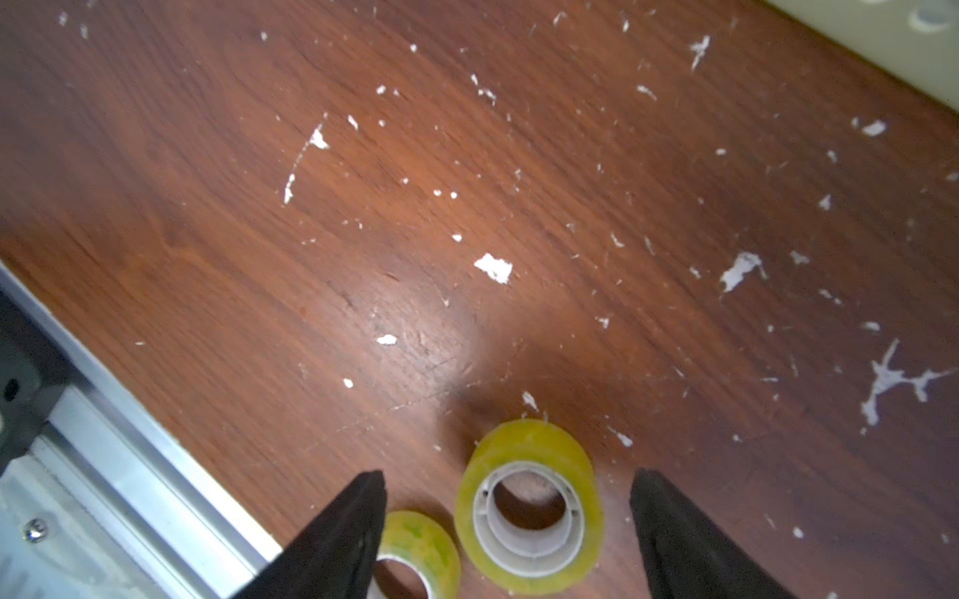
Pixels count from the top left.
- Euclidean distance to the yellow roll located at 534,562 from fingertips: 4 cm
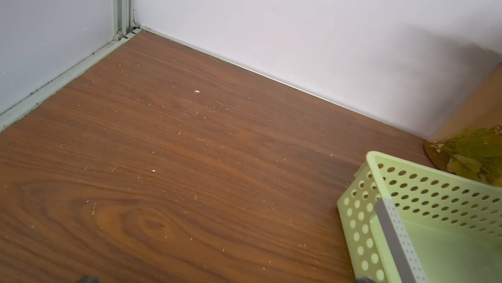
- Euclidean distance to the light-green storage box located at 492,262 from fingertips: 45 cm
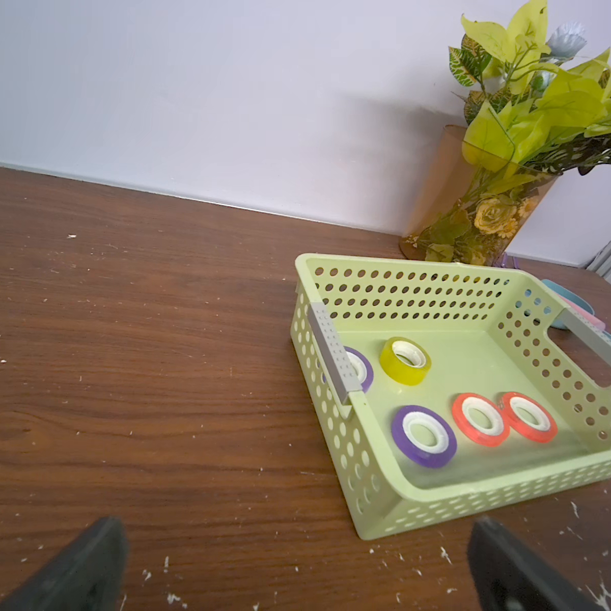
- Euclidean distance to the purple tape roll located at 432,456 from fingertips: 22 cm
